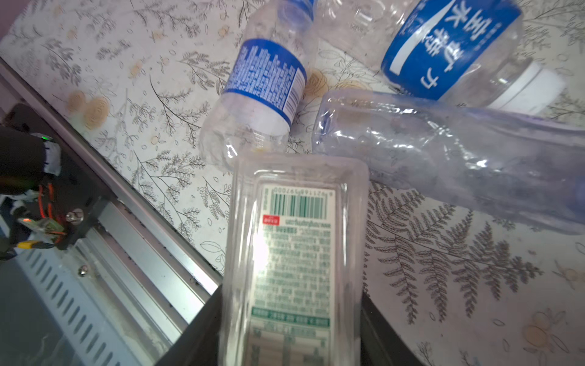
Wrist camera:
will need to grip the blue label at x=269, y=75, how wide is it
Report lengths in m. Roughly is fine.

Edge to edge, the blue label at x=269, y=75 spans 0.05m.

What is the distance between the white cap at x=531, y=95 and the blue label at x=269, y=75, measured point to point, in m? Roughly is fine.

Taking depth into account, the white cap at x=531, y=95 and the blue label at x=269, y=75 are 0.16m apart.

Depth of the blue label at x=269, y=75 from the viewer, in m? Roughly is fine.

The distance between the lens and the blue label at x=269, y=75 is 0.14m.

